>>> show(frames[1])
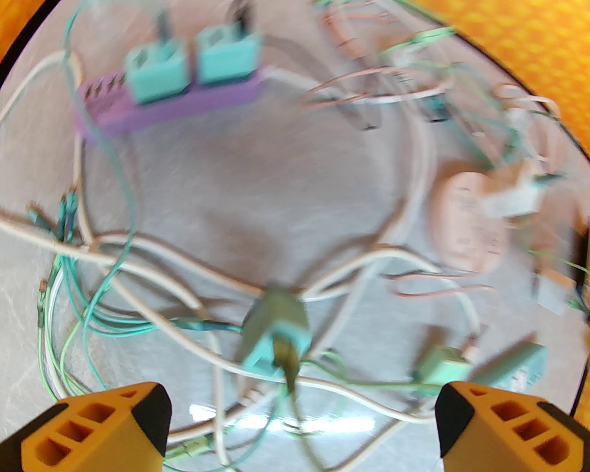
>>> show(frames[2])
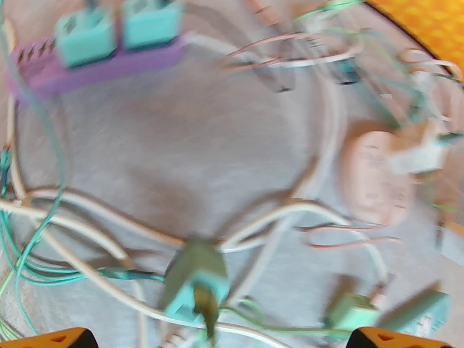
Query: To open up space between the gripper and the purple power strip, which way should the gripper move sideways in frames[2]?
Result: right
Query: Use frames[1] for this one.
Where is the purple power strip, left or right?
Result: left
